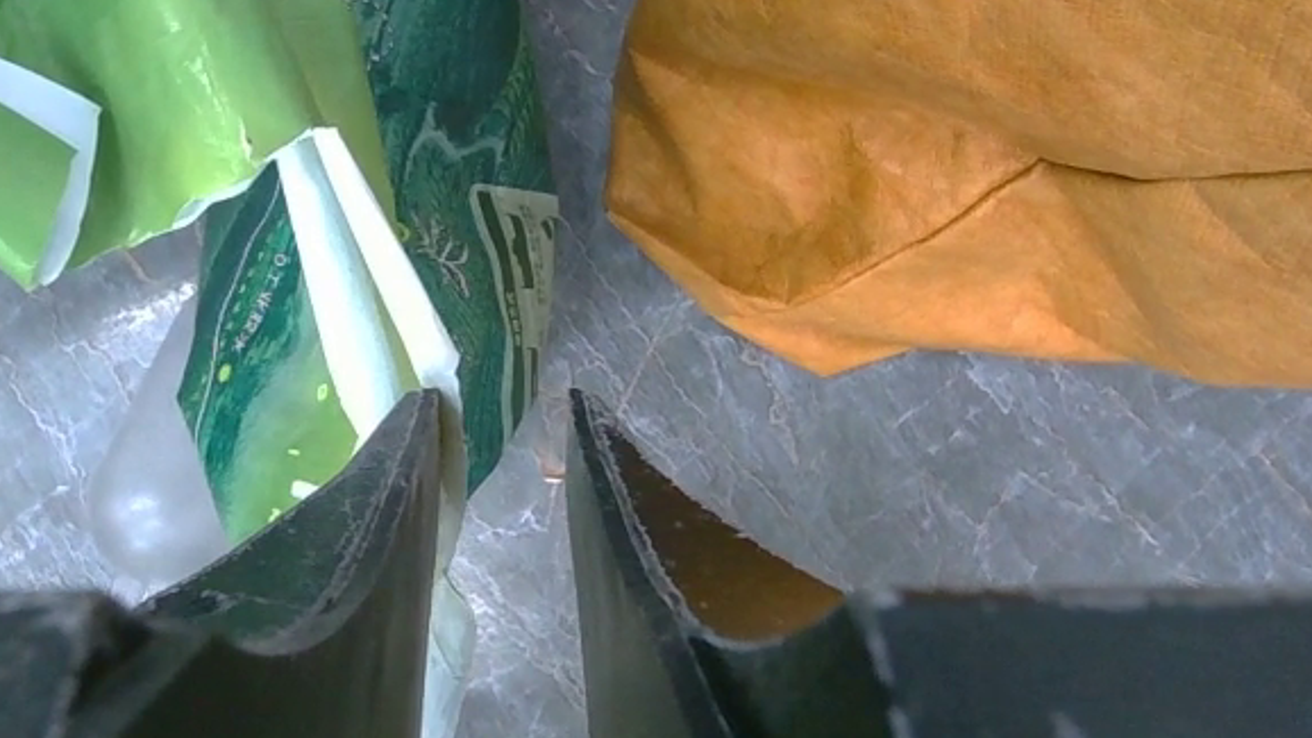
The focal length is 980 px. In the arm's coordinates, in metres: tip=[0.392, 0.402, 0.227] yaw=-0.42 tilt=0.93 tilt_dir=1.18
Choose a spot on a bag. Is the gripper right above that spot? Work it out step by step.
Bag: at (1052, 103)
Where the gripper would land: (535, 374)
Gap right in the image: about 0.109 m
Gap up in the image: about 0.057 m
Image right, in the arm's axes = (cos(yaw), sin(yaw)) = (cos(-0.42), sin(-0.42)) = (0.913, -0.408)
Image up, in the arm's axes = (-sin(yaw), cos(yaw)) = (0.408, 0.913)
Move = gap right * image right + gap up * image up = 0.109 * (0.913, -0.408) + 0.057 * (0.408, 0.913) = (0.123, 0.008) m
Target = tip + move = (0.392, 0.402) + (0.123, 0.008) = (0.515, 0.410) m
Distance to move = sqrt(0.123^2 + 0.008^2) = 0.123 m
Lined up (within 0.02 m)? 0.123 >= 0.02, so no
